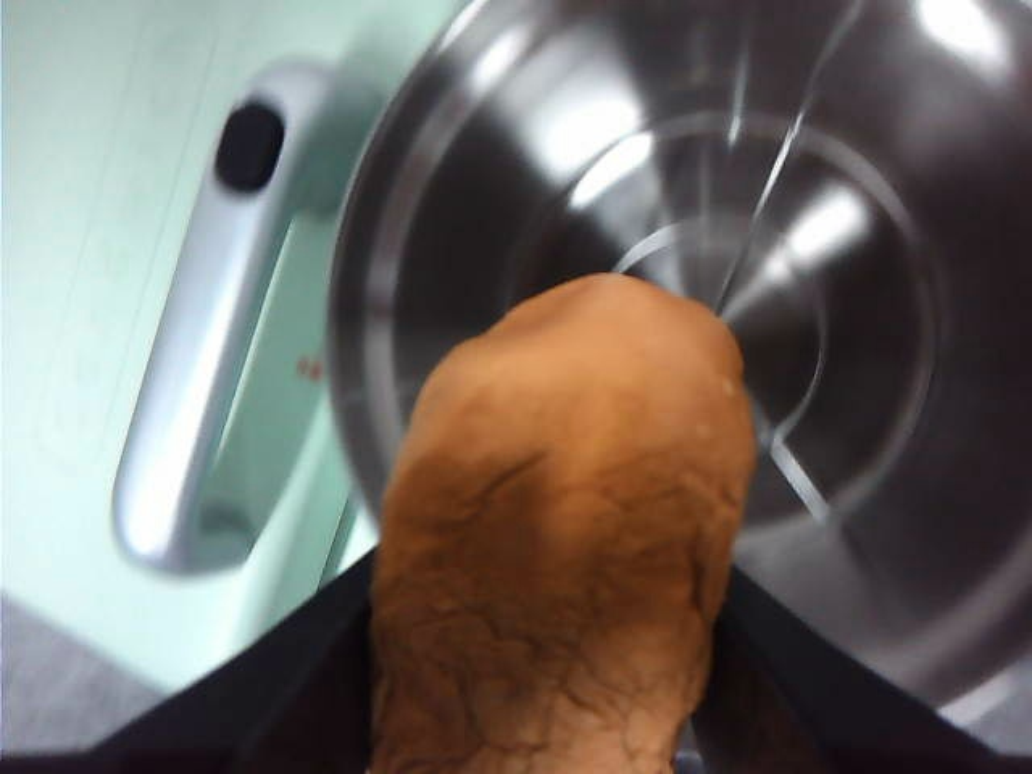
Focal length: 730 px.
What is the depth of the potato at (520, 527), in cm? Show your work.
True size ≈ 4.3 cm
Endpoints: (382, 508), (730, 557)
Size in the image = √((730 - 382)² + (557 - 508)²) = 351 px
Distance = focal length · true size / size in the image = 730 · 4.3 / 351 = 8.9 cm
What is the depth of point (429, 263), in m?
0.161
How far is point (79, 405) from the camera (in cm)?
23.2
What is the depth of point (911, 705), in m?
0.074
